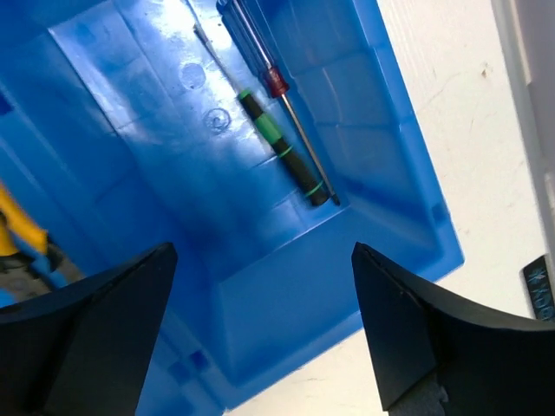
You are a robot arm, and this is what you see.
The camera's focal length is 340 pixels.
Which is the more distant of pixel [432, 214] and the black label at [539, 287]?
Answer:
The black label at [539, 287].
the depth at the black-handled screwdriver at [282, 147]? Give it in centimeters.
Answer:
23.1 cm.
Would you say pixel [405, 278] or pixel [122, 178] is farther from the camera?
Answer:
Pixel [122, 178].
